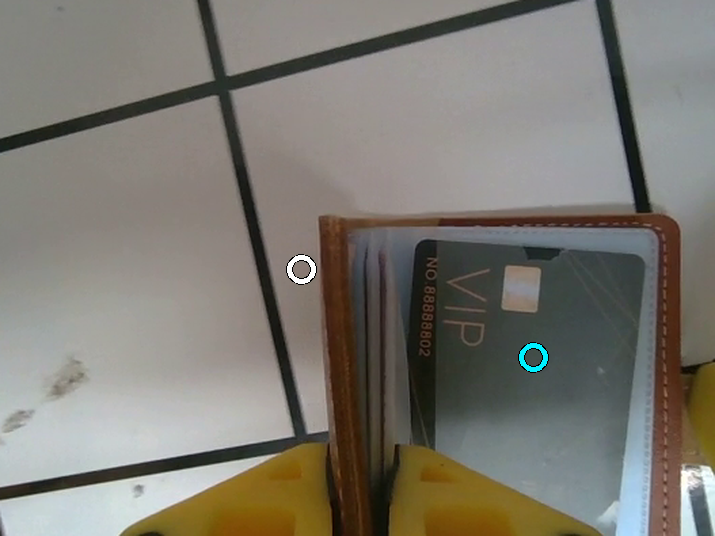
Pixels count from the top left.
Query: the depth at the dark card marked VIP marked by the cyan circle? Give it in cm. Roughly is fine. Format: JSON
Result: {"answer_cm": 13}
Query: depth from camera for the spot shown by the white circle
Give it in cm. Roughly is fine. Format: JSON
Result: {"answer_cm": 15}
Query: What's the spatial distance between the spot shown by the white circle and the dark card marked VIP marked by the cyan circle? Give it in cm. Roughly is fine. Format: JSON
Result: {"answer_cm": 6}
